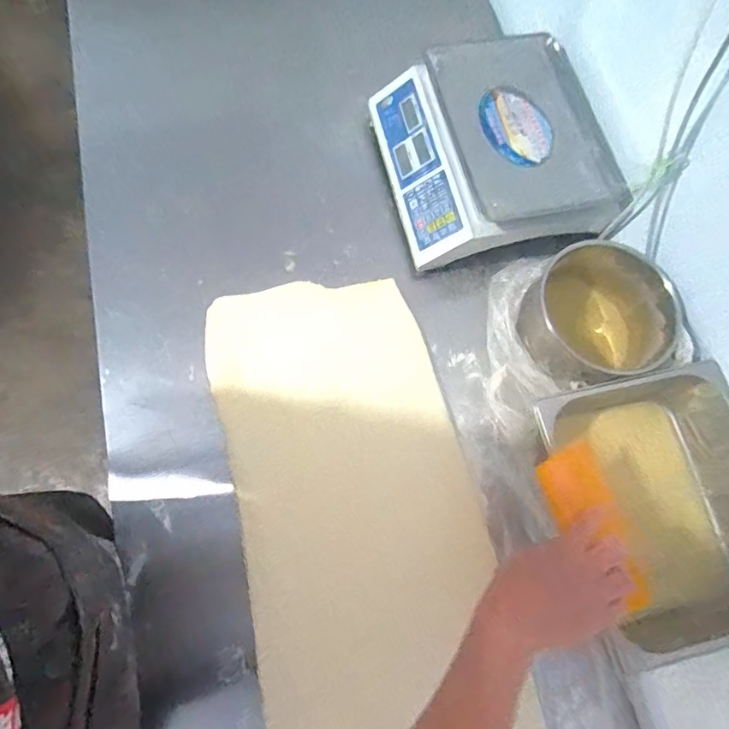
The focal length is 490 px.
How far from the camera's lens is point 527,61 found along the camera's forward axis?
779 millimetres

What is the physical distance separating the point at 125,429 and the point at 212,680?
346 millimetres

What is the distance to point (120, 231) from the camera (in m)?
0.78

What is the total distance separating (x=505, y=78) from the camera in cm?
76.8

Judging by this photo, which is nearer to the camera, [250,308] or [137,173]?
[250,308]

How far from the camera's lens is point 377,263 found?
0.79m

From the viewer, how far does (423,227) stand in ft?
2.49

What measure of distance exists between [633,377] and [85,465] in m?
1.53

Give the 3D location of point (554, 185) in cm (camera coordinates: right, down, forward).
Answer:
(28.1, -26.5, 72.7)

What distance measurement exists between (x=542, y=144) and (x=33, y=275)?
63.02 inches

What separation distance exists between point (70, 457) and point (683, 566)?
1586 mm

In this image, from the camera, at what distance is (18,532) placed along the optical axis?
1.364 ft

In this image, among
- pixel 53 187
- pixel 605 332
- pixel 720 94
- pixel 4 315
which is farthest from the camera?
pixel 53 187

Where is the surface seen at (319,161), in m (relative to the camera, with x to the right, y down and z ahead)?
(-0.077, -0.347, 0.840)

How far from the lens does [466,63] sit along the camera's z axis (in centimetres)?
76.7

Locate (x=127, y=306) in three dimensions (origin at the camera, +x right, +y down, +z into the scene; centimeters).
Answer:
(-35.8, -8.7, 74.6)

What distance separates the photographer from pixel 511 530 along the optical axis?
2.205 ft

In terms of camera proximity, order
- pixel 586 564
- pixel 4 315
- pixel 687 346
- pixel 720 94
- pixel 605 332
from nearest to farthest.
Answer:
1. pixel 586 564
2. pixel 720 94
3. pixel 687 346
4. pixel 605 332
5. pixel 4 315

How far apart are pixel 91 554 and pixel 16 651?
0.514 feet

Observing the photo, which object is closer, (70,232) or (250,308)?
(250,308)

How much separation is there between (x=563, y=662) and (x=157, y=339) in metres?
0.72

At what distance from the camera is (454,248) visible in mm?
735

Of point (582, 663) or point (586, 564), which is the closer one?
point (586, 564)
